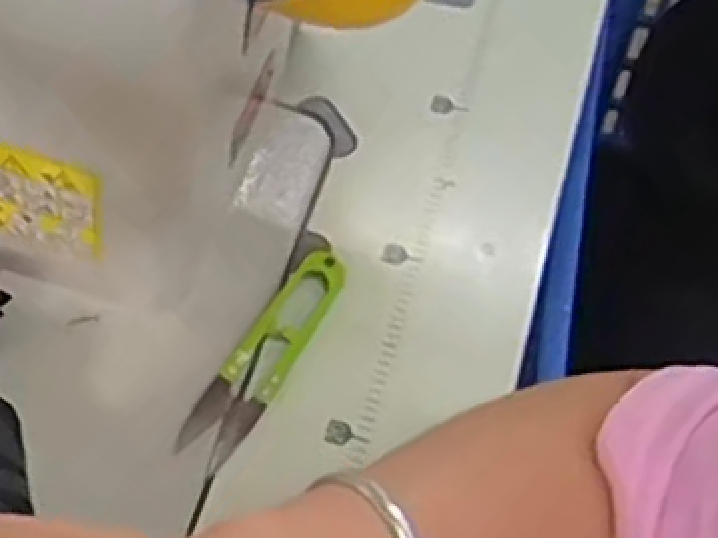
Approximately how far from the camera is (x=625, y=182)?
1.091 metres

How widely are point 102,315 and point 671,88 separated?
0.655m

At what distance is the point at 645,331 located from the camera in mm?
1074

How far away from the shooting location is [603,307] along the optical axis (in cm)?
108.8

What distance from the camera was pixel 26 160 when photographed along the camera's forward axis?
0.436 metres

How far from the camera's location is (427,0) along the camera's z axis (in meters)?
0.632

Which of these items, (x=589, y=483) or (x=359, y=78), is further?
(x=359, y=78)

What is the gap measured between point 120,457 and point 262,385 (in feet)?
0.231

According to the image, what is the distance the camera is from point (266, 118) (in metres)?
0.593

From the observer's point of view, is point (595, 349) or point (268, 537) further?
point (595, 349)

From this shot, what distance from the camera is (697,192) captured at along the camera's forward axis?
3.495 feet

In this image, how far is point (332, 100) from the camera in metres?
0.590

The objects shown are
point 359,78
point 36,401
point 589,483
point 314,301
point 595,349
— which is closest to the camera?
point 589,483

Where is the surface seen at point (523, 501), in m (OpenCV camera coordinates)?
(0.050, 0.071, 0.345)

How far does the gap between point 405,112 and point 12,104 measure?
0.792ft

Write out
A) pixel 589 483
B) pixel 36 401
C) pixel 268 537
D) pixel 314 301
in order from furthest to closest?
pixel 314 301, pixel 36 401, pixel 589 483, pixel 268 537

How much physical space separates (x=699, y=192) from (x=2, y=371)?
0.761 meters

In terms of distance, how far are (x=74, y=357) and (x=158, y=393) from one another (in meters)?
0.040

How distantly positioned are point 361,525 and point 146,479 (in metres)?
0.189

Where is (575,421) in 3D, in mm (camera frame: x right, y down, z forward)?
(70, 50, 375)

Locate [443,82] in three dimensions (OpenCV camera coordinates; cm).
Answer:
(4.3, -9.7, 61.0)

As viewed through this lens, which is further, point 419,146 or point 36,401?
point 419,146

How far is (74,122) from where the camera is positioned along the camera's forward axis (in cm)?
40.8
